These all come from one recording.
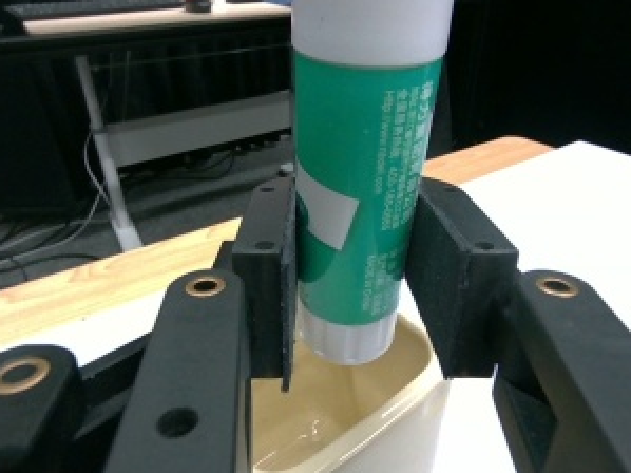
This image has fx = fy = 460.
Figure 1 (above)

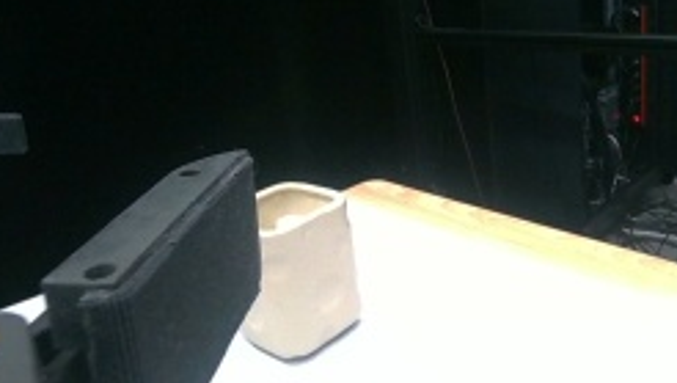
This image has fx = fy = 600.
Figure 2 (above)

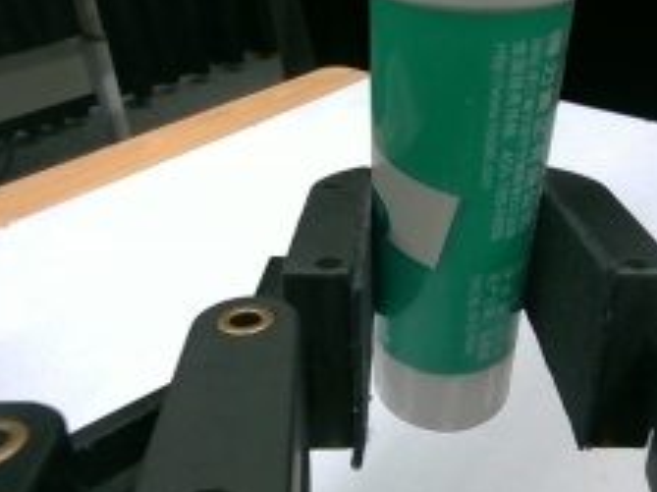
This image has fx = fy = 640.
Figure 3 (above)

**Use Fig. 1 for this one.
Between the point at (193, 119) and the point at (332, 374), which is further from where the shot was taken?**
the point at (193, 119)

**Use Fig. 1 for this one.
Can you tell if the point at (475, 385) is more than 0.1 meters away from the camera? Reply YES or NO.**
YES

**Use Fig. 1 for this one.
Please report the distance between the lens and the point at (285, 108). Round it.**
1.86 meters

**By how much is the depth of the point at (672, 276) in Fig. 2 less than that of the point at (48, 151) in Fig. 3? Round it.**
1.60 meters

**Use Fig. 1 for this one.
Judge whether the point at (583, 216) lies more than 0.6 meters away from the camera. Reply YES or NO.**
NO

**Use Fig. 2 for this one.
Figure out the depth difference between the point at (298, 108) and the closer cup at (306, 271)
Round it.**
1.12 meters

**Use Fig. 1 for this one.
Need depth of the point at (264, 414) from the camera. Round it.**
0.21 meters

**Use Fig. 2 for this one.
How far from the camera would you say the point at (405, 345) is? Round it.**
0.46 meters

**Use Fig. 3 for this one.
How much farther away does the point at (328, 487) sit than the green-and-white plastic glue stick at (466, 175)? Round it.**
0.15 meters

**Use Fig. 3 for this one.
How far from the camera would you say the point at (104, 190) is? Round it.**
0.45 meters

